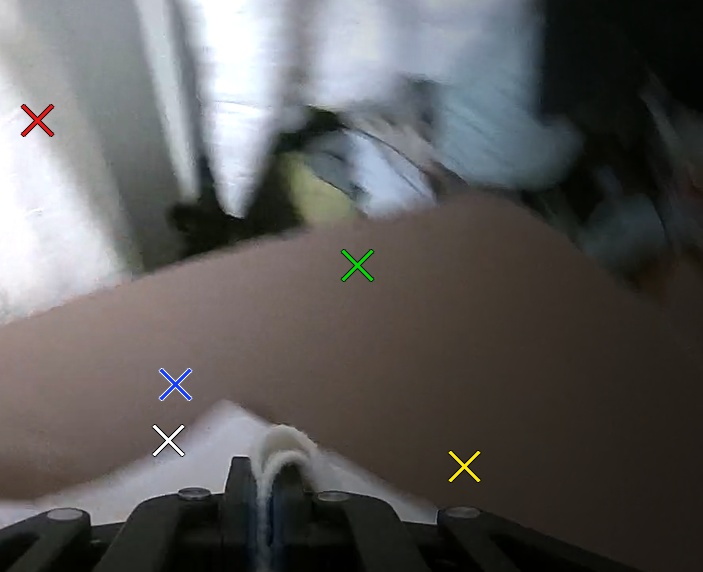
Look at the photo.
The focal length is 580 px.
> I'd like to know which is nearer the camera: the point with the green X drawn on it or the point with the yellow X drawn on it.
the point with the yellow X drawn on it
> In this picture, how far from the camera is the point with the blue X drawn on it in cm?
around 44.6cm
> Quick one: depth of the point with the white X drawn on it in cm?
around 40.3cm
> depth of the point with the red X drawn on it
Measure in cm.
around 59.3cm
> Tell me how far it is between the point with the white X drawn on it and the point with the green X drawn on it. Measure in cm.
around 24.4cm
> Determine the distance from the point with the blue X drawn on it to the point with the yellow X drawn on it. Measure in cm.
around 22.9cm
